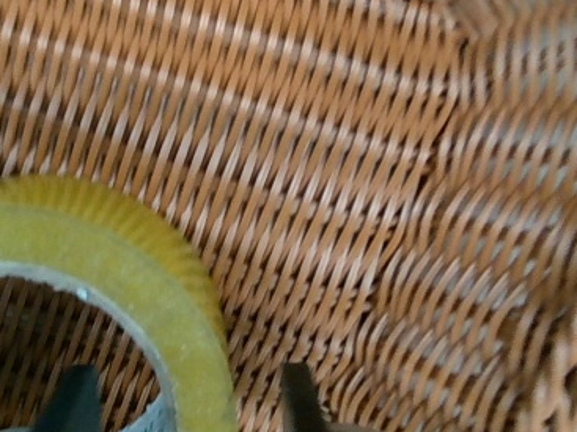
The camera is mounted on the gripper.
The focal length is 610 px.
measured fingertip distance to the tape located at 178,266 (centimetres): 4
